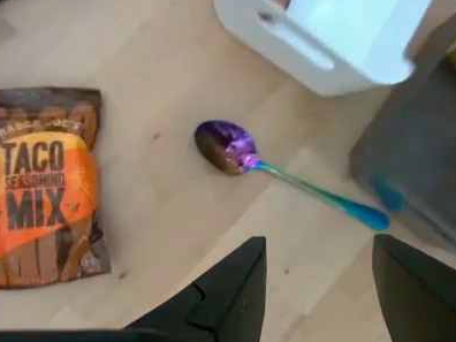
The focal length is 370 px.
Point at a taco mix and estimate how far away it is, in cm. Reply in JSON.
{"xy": [39, 184], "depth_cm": 22.0}
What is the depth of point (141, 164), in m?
0.26
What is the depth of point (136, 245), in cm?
25.7
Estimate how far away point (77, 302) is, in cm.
24.6
